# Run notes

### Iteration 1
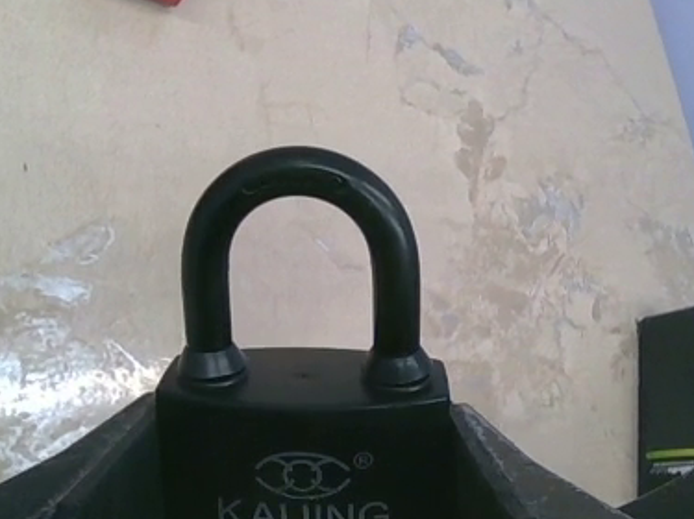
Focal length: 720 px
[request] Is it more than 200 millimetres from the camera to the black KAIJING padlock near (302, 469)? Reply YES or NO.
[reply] NO
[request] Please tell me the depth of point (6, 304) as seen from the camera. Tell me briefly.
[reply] Estimated at 266 millimetres.
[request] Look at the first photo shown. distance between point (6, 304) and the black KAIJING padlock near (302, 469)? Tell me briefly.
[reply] 189 millimetres or so.

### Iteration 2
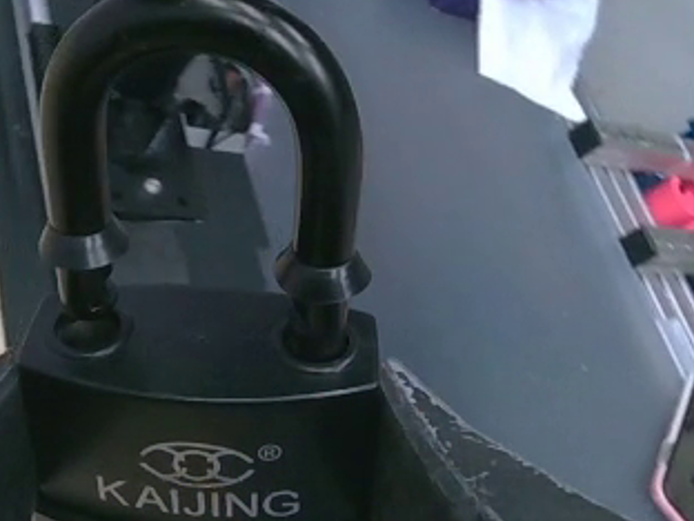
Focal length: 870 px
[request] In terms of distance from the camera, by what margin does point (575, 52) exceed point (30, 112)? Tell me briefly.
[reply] by 405 millimetres
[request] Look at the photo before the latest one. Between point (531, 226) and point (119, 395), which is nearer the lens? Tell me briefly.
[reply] Point (119, 395), by the look of it.
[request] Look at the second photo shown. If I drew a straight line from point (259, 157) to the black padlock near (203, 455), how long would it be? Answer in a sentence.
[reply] That's roughly 430 millimetres.

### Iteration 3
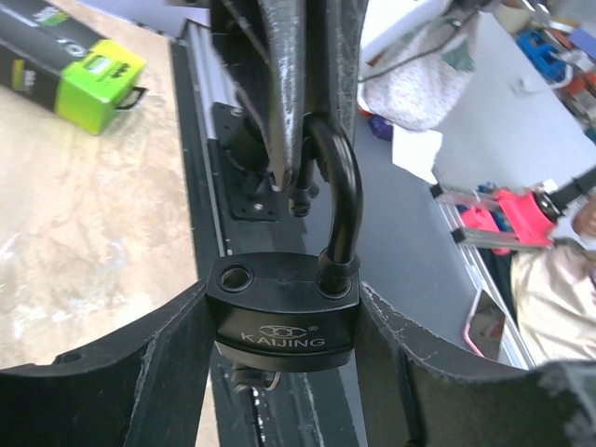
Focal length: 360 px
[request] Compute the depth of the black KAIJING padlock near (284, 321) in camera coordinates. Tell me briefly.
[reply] 121 millimetres or so.
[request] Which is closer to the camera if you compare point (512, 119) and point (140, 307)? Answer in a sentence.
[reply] It looks like point (140, 307) is nearer.

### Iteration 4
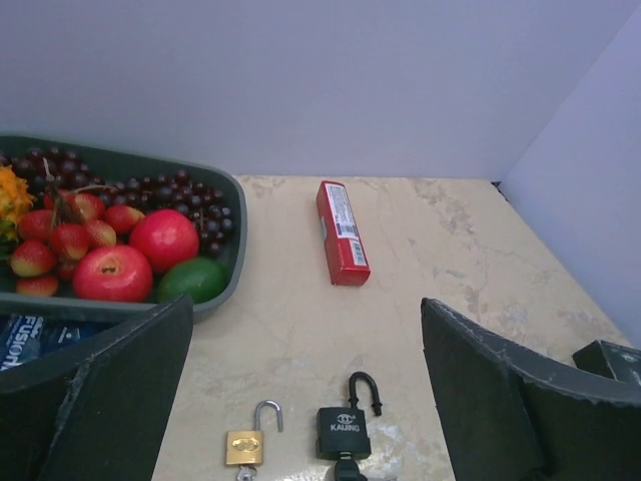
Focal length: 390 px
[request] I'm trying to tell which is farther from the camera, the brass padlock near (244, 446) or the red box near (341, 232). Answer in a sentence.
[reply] I think the red box.
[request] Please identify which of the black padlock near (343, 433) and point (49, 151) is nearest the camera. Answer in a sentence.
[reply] The black padlock near (343, 433) is closest.
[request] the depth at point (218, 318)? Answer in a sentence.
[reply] It's about 488 millimetres away.
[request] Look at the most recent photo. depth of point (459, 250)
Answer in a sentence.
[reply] The depth is 731 millimetres.
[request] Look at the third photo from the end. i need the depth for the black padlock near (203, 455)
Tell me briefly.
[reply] Depth: 121 millimetres.
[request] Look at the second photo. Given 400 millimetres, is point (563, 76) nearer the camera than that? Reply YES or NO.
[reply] NO
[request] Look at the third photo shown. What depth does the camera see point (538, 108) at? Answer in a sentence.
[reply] I'd estimate 2268 millimetres.
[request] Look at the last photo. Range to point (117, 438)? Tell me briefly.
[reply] About 94 millimetres.
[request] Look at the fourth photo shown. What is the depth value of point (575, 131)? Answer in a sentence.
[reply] The camera is 821 millimetres from point (575, 131).
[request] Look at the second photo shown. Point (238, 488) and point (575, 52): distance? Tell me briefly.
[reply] Somewhere around 804 millimetres.
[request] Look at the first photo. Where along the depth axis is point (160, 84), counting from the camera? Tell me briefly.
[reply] 334 millimetres from the camera.
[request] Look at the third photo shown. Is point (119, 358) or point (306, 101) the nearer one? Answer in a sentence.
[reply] I'd say point (119, 358).
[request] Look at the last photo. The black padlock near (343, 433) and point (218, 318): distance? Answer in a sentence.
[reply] It comes to 202 millimetres.
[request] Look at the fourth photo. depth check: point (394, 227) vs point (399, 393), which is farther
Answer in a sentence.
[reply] The farther one is point (394, 227).
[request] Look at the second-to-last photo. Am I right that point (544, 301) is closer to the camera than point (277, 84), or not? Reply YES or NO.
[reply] NO
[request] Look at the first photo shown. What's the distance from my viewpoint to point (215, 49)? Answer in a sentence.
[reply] The depth is 358 millimetres.
